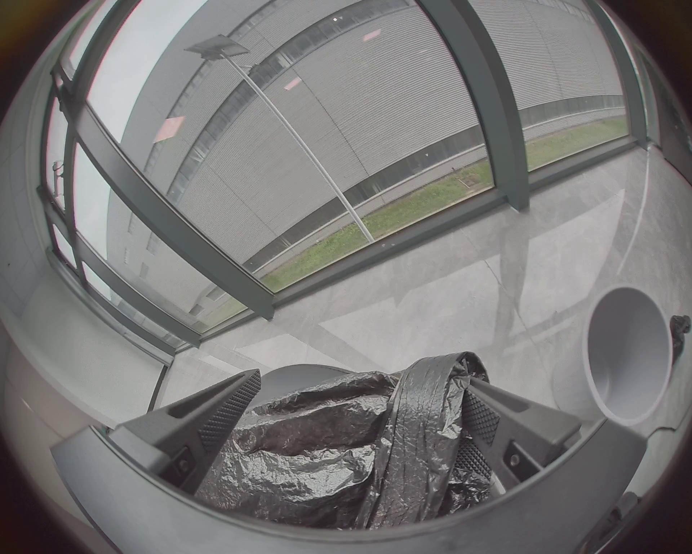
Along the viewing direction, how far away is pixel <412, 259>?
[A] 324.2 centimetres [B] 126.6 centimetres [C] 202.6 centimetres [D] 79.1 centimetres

D

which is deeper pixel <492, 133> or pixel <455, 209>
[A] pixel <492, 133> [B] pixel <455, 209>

B

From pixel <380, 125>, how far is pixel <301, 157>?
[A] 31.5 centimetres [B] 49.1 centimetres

A

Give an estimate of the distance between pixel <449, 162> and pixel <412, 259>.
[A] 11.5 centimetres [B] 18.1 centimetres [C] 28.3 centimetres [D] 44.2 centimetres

D

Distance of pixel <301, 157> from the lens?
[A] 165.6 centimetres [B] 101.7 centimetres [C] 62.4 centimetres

C

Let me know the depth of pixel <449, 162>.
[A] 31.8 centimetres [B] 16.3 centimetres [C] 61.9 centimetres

C

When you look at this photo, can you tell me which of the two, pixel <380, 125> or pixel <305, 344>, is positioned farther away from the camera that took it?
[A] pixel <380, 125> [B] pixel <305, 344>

B

